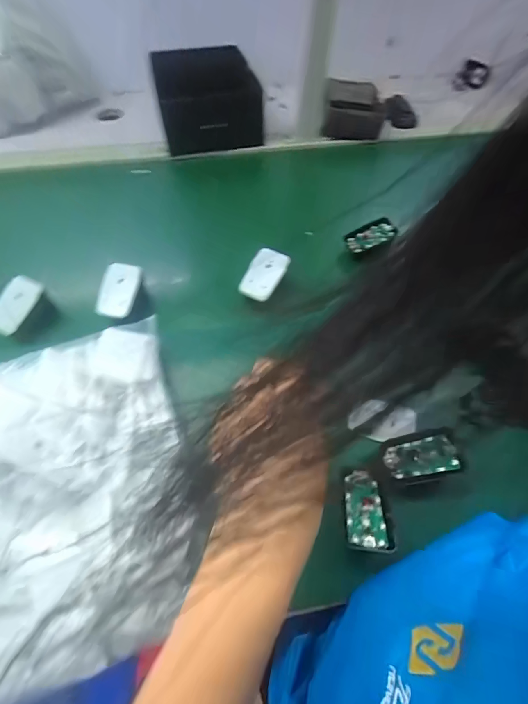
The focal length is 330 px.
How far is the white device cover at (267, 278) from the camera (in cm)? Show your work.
Endpoints: (277, 251), (251, 299)
True size: about 7.0 cm
Apparent size = sqrt((277 - 251)^2 + (299 - 251)^2) = 55 px
Depth = focal length * true size / apparent size = 330 * 7.0 / 55 = 42.0 cm
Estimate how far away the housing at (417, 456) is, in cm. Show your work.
Endpoints: (383, 467), (458, 447)
True size: about 7.4 cm
Apparent size = sqrt((458 - 383)^2 + (467 - 447)^2) = 78 px
Depth = focal length * true size / apparent size = 330 * 7.4 / 78 = 31.3 cm
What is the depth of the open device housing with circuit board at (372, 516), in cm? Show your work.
Endpoints: (364, 470), (372, 552)
True size: about 7.3 cm
Apparent size = sqrt((372 - 364)^2 + (552 - 470)^2) = 82 px
Depth = focal length * true size / apparent size = 330 * 7.3 / 82 = 29.4 cm
